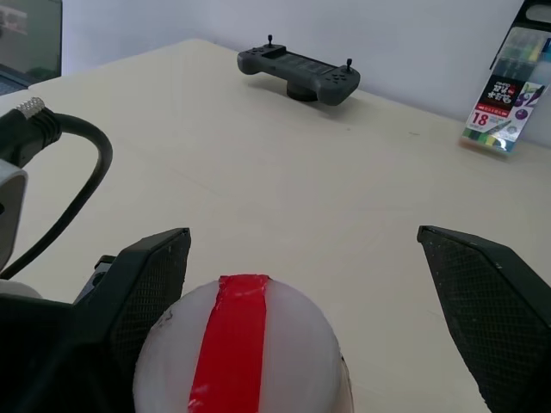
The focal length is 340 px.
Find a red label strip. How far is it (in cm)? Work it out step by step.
Location: (228, 372)
Edges: (202, 342), (262, 347)
Apparent size = √((262 - 202)² + (347 - 342)²) = 60 px
Physical size ≈ 1.1 cm
Depth = focal length × physical size / apparent size = 340 × 1.1 / 60 = 6.2 cm
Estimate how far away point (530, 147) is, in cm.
51.3
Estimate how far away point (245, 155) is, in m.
0.45
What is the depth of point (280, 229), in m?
0.34
